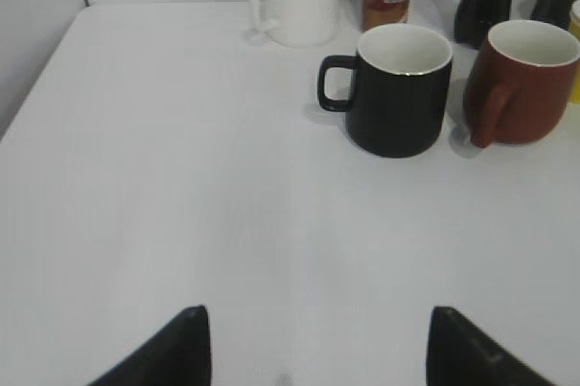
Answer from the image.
(1) How much must you move, and which ways, to put your fingers on the black cup at (x=401, y=64), in millimeters? Positive means right and up and forward.
Solution: (+83, +45, +358)
(2) What would it take, sideways and vertically, for the arm to point at the brown-red mug at (x=519, y=88), in millimeters? Use signs: + is right and up.
Solution: (+170, +29)
(3) gripper pushed 100 millimetres where it points... still short of the brown-red mug at (x=519, y=88)?
Solution: Yes
